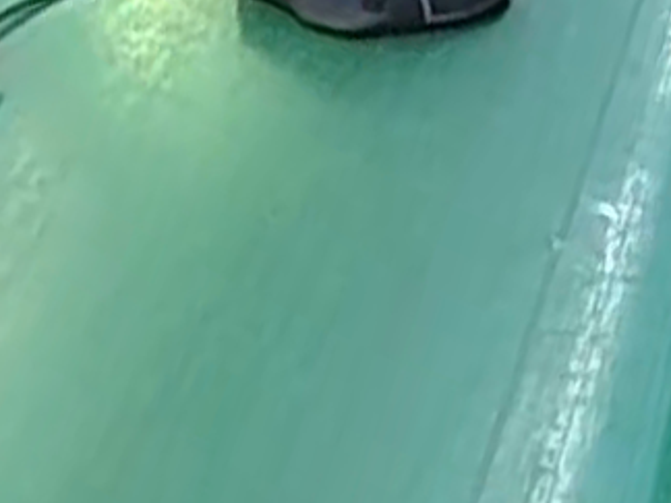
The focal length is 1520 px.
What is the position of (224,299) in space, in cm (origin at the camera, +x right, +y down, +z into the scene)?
(-3.3, 1.5, 47.1)

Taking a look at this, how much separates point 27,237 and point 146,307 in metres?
0.053

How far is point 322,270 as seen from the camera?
47.3 centimetres

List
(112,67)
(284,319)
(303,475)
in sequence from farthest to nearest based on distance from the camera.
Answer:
(112,67), (284,319), (303,475)

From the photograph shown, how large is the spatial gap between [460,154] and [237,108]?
0.087 metres

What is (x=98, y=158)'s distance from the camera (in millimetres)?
537

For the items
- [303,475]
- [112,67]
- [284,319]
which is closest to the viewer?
[303,475]

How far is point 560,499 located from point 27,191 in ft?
0.732

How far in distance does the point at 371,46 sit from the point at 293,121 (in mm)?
56

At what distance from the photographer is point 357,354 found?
43.9 cm

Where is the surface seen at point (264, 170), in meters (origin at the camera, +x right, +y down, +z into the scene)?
(-0.023, -0.027, 0.518)

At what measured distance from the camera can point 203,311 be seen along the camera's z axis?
1.534 ft

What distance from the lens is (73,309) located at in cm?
47.7

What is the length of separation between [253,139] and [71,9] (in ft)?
0.432

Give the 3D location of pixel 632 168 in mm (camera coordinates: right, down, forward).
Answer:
(100, -28, 504)

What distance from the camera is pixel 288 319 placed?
0.458 meters

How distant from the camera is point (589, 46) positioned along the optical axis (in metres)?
0.567

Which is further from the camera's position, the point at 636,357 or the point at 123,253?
the point at 123,253

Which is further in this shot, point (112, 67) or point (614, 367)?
point (112, 67)

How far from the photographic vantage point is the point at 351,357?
43.9 cm

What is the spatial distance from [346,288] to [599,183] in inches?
3.91

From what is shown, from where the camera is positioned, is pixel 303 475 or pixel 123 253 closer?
pixel 303 475

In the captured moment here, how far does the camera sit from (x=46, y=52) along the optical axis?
60.3 cm
